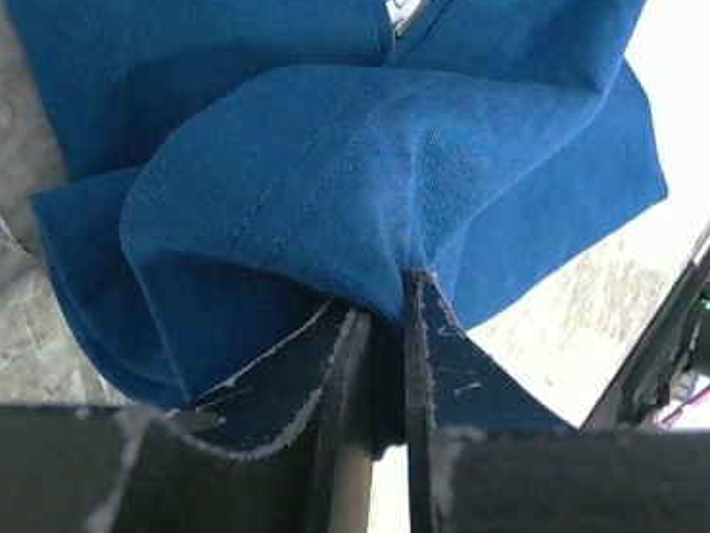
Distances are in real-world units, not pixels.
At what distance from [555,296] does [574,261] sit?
0.80 inches

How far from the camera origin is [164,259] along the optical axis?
13.8 cm

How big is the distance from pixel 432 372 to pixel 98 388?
4.55 inches

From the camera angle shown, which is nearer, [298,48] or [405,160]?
[405,160]

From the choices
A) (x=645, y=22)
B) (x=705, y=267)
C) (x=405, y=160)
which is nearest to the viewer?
(x=405, y=160)

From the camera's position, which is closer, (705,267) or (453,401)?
(453,401)

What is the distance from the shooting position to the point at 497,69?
21.0 cm

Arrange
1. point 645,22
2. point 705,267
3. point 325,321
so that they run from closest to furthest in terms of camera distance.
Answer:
point 325,321
point 645,22
point 705,267

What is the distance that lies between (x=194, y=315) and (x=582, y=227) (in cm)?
18.8

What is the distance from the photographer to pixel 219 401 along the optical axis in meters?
0.084

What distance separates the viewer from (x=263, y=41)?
6.69 inches

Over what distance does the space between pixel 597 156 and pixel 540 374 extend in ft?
0.443

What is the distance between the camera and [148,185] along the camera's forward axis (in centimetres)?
13.8

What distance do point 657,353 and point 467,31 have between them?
34.6cm

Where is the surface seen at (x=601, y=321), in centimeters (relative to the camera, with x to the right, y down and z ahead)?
(13.9, 3.1, 41.8)

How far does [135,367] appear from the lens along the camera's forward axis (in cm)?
16.5

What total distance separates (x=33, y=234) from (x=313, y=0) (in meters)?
0.080

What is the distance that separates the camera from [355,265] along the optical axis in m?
0.128

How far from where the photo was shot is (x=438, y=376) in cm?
9.1

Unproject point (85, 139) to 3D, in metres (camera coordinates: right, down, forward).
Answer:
(-0.053, -0.025, 0.152)

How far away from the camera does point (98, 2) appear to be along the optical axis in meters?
0.141

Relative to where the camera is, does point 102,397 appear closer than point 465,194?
No

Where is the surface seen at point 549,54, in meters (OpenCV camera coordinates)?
(0.058, -0.063, 0.214)
